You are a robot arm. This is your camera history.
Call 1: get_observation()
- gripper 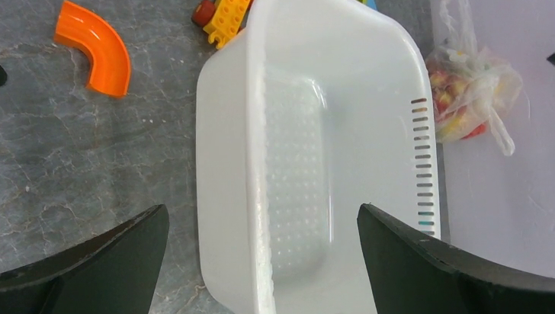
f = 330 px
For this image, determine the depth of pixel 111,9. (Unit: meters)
0.315 m.
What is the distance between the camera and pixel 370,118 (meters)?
0.462 m.
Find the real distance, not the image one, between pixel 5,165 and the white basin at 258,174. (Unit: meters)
0.202 m.
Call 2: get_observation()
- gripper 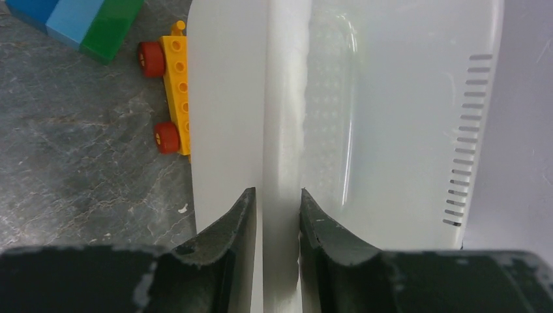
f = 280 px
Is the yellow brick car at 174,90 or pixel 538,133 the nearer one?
The yellow brick car at 174,90.
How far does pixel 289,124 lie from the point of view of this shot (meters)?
0.111 m.
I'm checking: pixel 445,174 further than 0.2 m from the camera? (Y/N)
Y.
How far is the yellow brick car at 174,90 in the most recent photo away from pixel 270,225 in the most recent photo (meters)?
0.159 m.
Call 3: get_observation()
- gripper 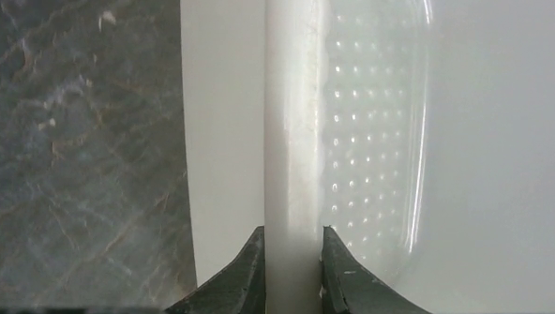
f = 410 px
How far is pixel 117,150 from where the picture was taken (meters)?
0.268 m.
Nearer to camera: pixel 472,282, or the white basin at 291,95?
The white basin at 291,95.
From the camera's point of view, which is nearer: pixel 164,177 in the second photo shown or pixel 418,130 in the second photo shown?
Pixel 164,177 in the second photo shown.
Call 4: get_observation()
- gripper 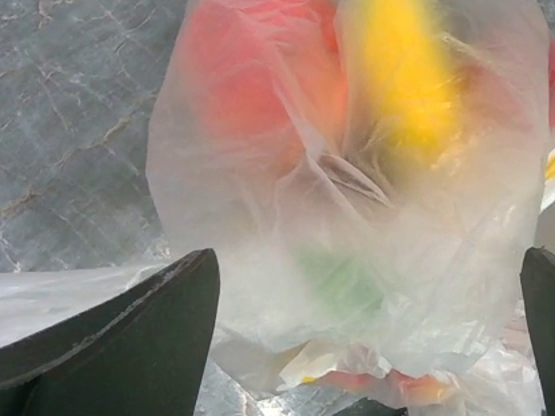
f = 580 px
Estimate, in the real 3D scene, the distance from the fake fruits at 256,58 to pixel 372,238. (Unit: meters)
0.074 m.
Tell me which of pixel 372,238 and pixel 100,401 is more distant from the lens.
Pixel 372,238.
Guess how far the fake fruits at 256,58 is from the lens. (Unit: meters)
0.199 m.
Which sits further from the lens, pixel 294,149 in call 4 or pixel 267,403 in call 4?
Pixel 267,403 in call 4.
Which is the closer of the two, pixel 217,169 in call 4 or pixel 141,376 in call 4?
Pixel 141,376 in call 4.
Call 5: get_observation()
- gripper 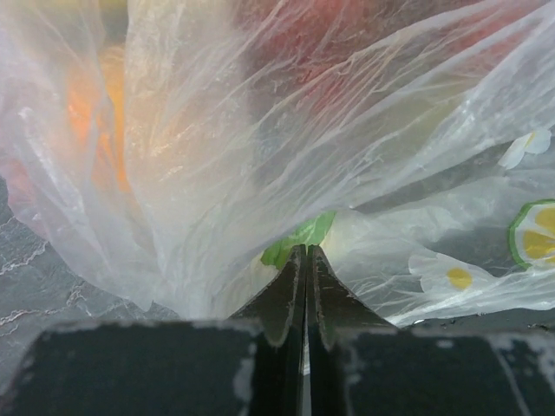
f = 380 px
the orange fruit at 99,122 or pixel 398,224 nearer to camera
The orange fruit at 99,122.
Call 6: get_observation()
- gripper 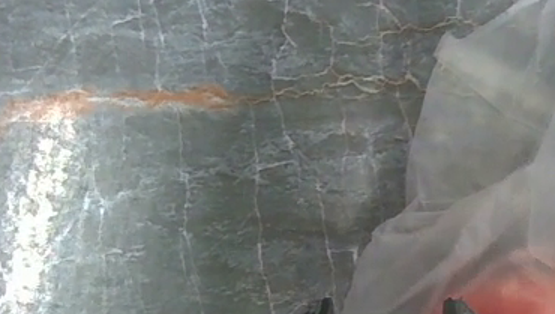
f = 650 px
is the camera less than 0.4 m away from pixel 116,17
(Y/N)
Y.
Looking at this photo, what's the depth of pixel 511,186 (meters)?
0.186 m.
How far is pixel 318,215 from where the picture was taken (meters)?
0.180 m.
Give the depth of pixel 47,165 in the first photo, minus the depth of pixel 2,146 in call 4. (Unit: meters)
-0.057 m.
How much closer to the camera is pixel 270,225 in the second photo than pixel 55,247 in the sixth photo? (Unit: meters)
0.057 m.
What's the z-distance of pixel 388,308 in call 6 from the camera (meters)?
0.181 m.
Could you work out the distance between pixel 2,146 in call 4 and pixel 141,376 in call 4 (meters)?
0.256 m.
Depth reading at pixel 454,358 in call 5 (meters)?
0.030 m.
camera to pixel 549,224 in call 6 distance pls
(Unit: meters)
0.184 m.
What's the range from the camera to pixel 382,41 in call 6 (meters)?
0.181 m.
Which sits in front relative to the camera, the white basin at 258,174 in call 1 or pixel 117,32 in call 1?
The white basin at 258,174 in call 1.
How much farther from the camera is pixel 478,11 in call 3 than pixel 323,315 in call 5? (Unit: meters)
0.222 m.
